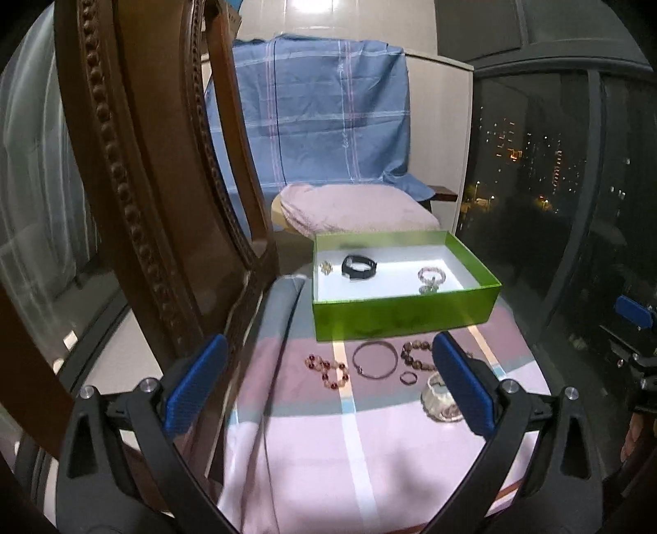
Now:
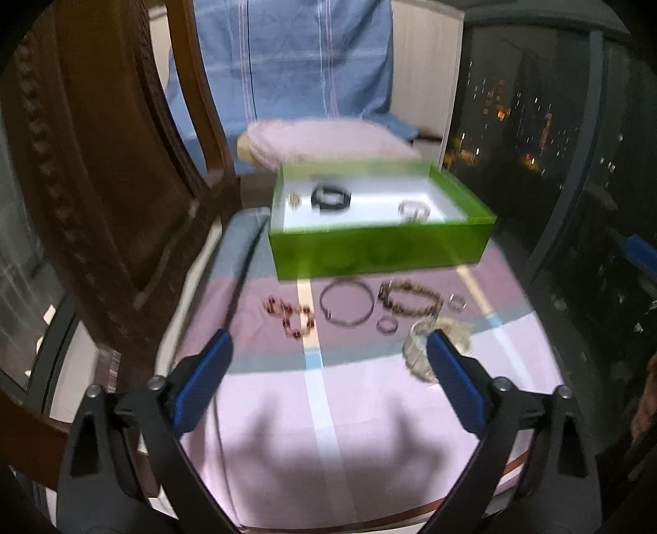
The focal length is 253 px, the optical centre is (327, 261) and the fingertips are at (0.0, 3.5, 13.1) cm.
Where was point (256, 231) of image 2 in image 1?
[295, 296]
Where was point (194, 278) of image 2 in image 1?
[245, 338]
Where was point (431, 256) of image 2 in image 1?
[447, 319]
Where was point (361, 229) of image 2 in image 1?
[386, 298]
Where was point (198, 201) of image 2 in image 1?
[250, 271]
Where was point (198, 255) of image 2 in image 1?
[251, 319]
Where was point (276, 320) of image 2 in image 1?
[316, 374]
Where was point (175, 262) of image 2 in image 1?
[236, 325]
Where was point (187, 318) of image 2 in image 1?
[241, 371]
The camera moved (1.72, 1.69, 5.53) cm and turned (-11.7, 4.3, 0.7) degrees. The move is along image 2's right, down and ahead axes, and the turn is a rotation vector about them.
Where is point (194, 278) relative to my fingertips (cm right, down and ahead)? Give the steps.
Match in image 1: (245, 338)
Lens distortion: too large to triangulate
Depth by eye ~ 23.1 cm
Right of the camera ~ -13.6 cm
Down from the camera ~ 1.8 cm
Offset = (right, down, depth) - fingertips = (-13.6, 1.8, 23.1) - (0.0, 3.5, 13.1) = (-13.6, -1.7, 10.0) cm
Between the fingers? no
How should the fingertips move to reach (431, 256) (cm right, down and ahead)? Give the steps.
Match in image 1: (447, 319)
Lens distortion: too large to triangulate
Depth by eye ~ 28.9 cm
Right of the camera ~ 12.6 cm
Down from the camera ~ -0.5 cm
Offset = (right, down, depth) - fingertips = (12.6, -0.5, 28.9) - (0.0, 3.5, 13.1) = (12.6, -4.0, 15.8) cm
Between the fingers? no
